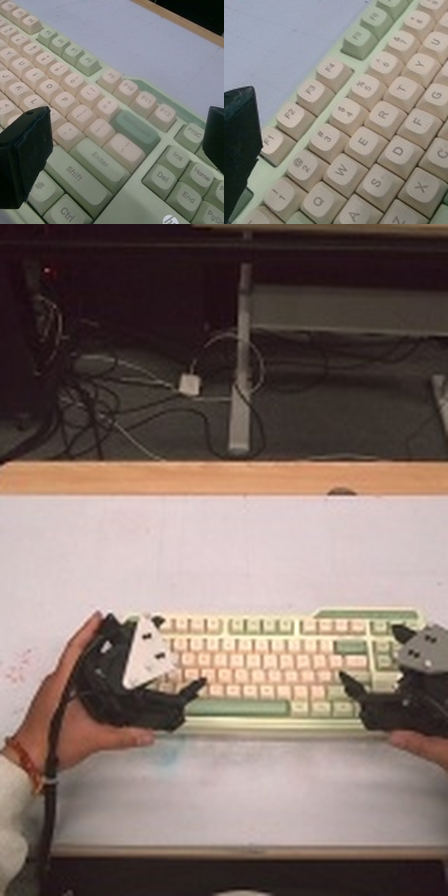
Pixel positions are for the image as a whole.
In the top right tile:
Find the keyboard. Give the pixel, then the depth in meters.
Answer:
(399,126), 0.149 meters

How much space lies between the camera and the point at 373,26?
0.596 feet

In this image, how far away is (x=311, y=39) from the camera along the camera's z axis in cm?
25.9

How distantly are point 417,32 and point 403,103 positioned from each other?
0.050m

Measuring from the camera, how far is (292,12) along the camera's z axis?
0.958ft

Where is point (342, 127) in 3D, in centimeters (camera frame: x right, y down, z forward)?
(0.4, 0.9, 15.4)

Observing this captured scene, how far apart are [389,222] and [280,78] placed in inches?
6.39

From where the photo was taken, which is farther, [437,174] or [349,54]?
[349,54]

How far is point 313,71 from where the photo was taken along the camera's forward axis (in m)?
0.180

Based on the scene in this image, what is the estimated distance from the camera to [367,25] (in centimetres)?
18.4

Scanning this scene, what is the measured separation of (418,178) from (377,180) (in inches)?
0.76

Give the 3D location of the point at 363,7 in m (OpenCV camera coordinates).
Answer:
(0.026, -0.096, 0.258)

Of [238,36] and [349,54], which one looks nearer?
[349,54]

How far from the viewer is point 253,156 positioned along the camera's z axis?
0.317 feet

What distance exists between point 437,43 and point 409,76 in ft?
0.089

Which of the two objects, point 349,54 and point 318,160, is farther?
point 349,54

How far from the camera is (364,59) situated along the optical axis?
0.592ft

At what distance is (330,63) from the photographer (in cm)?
17.5
